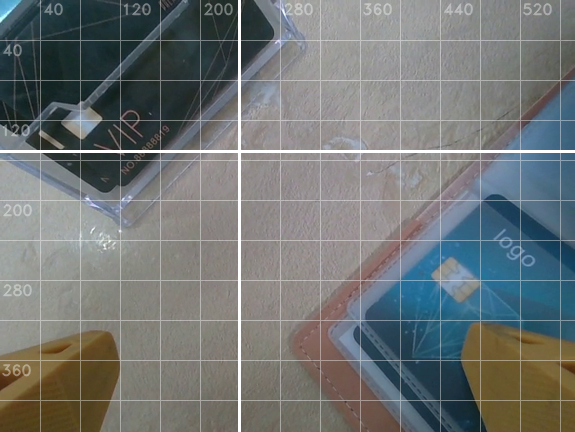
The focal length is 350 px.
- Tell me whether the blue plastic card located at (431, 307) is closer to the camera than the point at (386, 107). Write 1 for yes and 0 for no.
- 1
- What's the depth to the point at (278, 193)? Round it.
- 13 cm
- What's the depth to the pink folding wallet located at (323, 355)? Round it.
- 11 cm
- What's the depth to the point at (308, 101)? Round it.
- 14 cm
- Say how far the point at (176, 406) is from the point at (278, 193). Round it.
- 8 cm
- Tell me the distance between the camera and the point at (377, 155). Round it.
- 12 cm
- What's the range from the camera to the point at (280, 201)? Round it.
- 13 cm
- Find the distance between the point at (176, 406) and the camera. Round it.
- 12 cm
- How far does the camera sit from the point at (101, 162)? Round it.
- 13 cm
